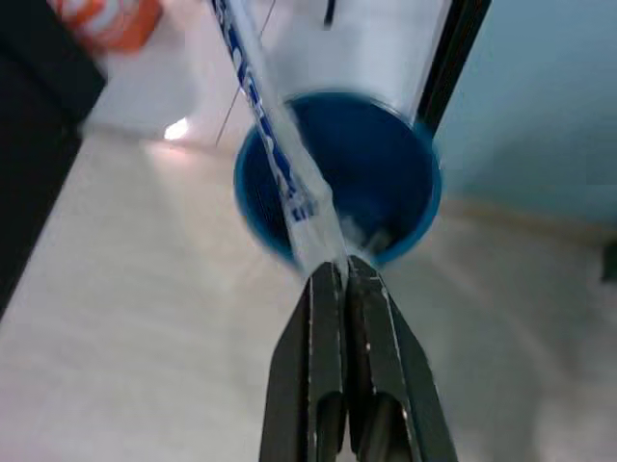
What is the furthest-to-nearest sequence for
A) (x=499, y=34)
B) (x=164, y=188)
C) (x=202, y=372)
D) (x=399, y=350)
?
(x=164, y=188) > (x=202, y=372) > (x=499, y=34) > (x=399, y=350)

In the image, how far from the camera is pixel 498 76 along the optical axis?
46.9 cm

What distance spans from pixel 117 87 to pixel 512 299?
3.447 ft

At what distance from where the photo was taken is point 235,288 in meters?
0.78

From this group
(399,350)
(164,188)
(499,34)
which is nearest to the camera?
(399,350)

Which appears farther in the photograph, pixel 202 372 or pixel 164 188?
pixel 164 188

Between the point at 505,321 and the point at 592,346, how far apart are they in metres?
0.19

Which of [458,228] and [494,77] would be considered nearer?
[494,77]

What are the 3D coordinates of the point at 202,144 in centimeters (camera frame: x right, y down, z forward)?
(-25.2, -19.5, 90.2)

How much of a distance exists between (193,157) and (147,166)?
10.8 centimetres

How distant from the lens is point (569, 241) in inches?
33.07

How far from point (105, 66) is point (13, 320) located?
2.113ft

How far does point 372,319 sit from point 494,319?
2.744 ft

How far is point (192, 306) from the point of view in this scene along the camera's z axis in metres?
0.78

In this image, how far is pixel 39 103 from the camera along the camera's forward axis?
800 millimetres

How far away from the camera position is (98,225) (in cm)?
85.2

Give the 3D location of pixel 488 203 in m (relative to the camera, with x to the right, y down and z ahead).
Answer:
(0.360, -0.052, 0.800)

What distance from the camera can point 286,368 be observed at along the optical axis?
0.226ft

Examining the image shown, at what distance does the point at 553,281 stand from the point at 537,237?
98 mm

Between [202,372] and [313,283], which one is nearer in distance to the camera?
[313,283]

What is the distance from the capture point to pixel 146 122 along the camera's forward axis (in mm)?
933

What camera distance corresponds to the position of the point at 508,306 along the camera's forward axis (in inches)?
32.04

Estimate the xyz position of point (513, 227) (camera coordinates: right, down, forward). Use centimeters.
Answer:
(43.1, -0.3, 83.6)
